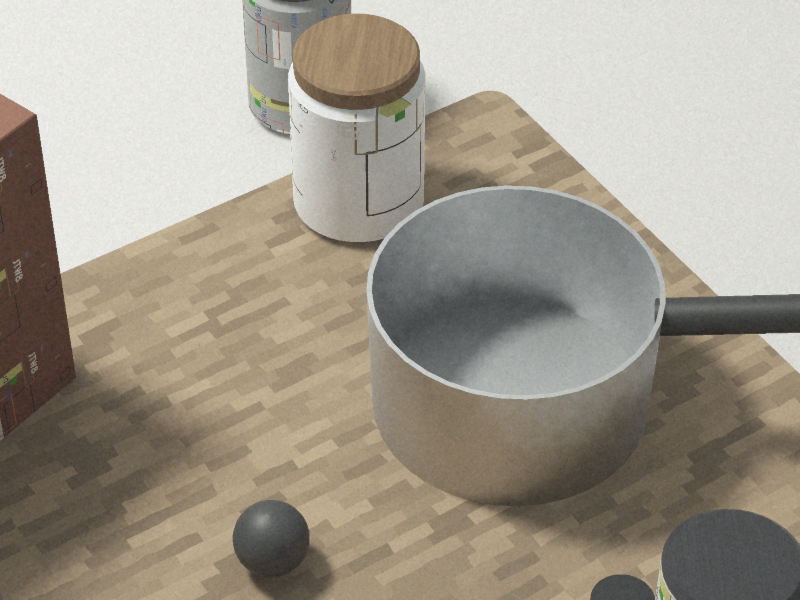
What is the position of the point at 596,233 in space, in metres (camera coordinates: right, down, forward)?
(0.117, -0.039, 1.359)

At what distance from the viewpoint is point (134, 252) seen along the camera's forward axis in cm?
145.5

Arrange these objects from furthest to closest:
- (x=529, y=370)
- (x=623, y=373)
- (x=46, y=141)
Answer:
(x=46, y=141)
(x=529, y=370)
(x=623, y=373)

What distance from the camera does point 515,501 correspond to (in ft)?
4.29

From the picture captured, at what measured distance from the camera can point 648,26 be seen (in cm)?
161.5

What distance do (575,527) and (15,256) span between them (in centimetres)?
35.0

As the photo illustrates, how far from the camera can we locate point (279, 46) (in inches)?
58.01

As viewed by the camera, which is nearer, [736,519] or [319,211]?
[736,519]

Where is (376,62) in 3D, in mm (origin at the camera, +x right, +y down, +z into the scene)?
(-14, -144, 1389)

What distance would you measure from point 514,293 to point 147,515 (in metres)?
0.27

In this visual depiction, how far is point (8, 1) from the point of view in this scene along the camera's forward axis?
1633 millimetres

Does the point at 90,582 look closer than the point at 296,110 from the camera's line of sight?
Yes

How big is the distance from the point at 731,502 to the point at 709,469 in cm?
2.7

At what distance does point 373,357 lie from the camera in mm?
1312

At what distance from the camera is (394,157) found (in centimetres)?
141.1

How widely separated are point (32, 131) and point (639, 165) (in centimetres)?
45.4

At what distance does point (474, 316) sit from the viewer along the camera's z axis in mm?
1411
